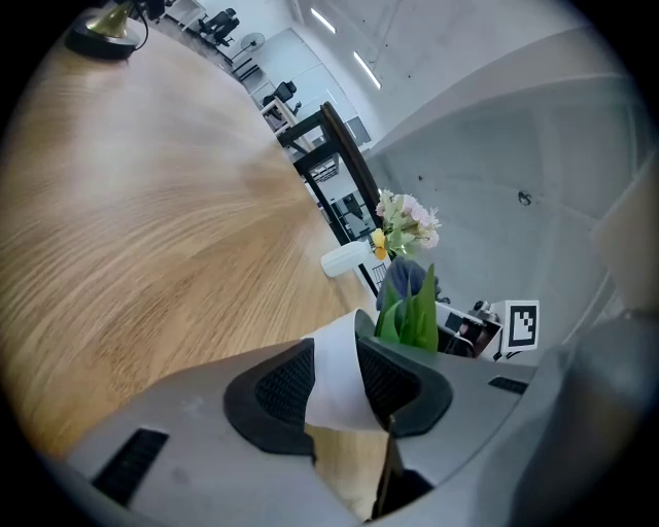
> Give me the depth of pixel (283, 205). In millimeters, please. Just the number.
322
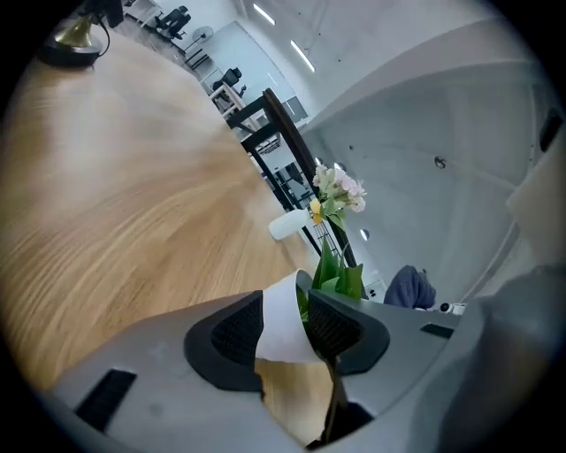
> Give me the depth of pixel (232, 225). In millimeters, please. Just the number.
241
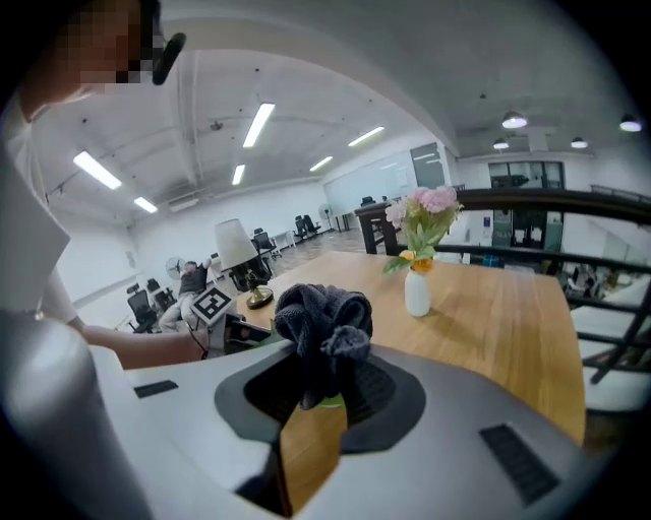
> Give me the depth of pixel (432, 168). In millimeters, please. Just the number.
3184
